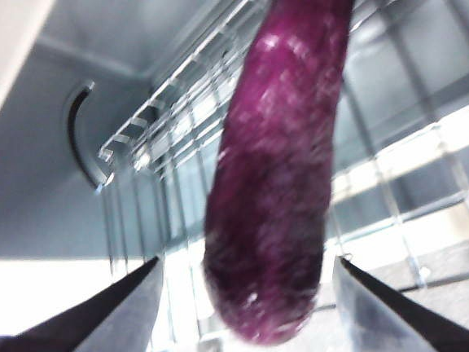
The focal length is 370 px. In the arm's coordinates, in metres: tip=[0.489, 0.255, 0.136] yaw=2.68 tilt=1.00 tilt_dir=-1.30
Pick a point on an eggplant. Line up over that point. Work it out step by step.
Eggplant: at (281, 175)
Spot straight below the gripper: (254, 282)
Offset right in the image ~ 0.022 m
Offset up in the image ~ 0.030 m
Image right, in the arm's axes = (cos(yaw), sin(yaw)) = (cos(2.68), sin(2.68)) = (-0.895, 0.445)
Image up, in the arm's axes = (-sin(yaw), cos(yaw)) = (-0.445, -0.895)
Move = offset right * image right + offset up * image up = 0.022 * (-0.895, 0.445) + 0.030 * (-0.445, -0.895) = (-0.033, -0.017) m
New position = tip + move = (0.489, 0.255) + (-0.033, -0.017) = (0.456, 0.238) m
Length of the move = sqrt((-0.033)**2 + (-0.017)**2) = 0.037 m
Lined up to begin with (within 0.02 m)? 0.037 >= 0.02, so no
